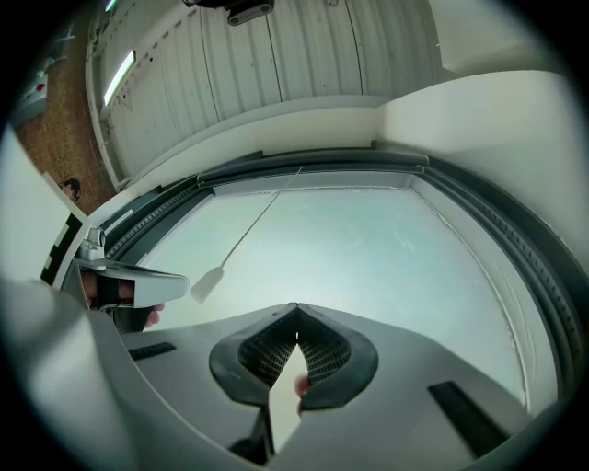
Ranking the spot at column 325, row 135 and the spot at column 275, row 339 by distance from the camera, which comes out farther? the spot at column 325, row 135
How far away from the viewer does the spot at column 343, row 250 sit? 8.4 inches
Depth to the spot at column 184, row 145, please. 43.6 inches
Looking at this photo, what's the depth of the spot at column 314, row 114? 31.7 inches
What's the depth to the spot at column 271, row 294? 6.6 inches
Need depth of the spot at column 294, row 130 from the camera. 35.5 inches
